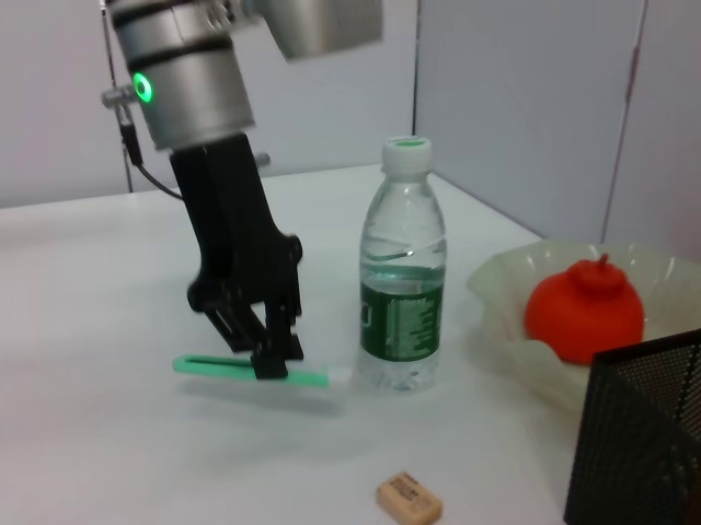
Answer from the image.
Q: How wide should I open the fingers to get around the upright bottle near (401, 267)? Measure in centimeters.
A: 5.8 centimeters.
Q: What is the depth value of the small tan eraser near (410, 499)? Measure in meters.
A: 0.370 meters.
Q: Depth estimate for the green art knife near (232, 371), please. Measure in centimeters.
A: 43.3 centimeters.
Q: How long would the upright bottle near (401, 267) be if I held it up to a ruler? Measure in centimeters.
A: 18.0 centimeters.
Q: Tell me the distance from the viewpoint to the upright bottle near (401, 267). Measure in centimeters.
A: 43.5 centimeters.
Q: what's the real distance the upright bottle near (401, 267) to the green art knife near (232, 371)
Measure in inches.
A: 5.1 inches.
